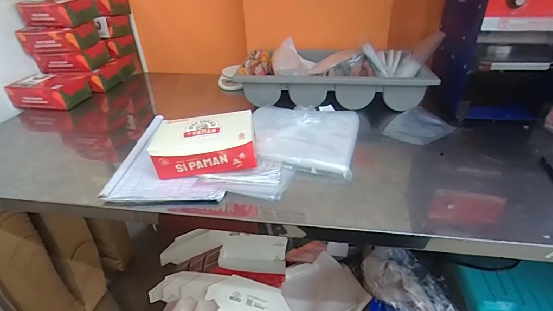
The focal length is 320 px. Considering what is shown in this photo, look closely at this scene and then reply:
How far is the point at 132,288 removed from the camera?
1310 mm

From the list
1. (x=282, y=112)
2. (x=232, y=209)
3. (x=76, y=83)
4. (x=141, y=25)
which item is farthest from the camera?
(x=141, y=25)

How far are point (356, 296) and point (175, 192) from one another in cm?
77.8

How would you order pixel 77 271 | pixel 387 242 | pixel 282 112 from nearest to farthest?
pixel 387 242 < pixel 282 112 < pixel 77 271

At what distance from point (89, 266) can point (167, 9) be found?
92.4cm

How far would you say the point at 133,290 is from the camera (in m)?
1.313

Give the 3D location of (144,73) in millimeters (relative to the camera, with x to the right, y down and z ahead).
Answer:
(-527, -325, 1280)

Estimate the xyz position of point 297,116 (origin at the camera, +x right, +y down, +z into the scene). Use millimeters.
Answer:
(48, -90, 739)

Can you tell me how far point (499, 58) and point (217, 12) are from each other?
2.751 ft

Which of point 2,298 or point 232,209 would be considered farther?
point 2,298

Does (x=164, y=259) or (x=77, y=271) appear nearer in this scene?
(x=77, y=271)

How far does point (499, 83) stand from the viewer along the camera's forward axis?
2.824ft

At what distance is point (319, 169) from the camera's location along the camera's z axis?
1.951ft

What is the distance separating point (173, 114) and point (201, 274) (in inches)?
21.76

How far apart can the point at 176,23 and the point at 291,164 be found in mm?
837

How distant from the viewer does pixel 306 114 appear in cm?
75.0

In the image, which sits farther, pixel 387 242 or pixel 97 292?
pixel 97 292

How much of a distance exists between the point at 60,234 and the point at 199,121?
718 mm

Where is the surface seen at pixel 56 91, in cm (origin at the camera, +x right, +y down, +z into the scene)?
(-58.3, -17.1, 85.2)

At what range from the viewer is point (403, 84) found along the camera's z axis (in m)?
0.777

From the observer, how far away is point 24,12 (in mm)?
890

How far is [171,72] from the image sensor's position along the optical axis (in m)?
1.250

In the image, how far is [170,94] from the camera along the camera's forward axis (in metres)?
1.143
